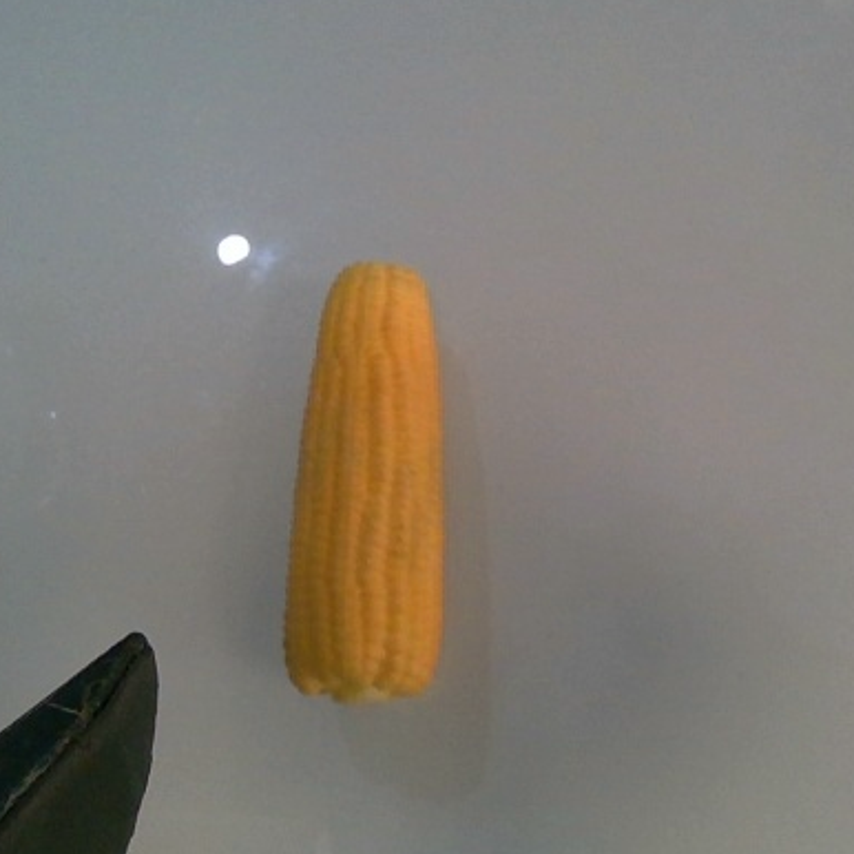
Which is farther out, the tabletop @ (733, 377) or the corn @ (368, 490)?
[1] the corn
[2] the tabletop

2

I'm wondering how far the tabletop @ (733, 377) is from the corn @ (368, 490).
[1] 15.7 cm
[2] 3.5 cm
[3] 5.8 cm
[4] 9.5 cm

1

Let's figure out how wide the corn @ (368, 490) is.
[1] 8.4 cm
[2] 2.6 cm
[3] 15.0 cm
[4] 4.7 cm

4

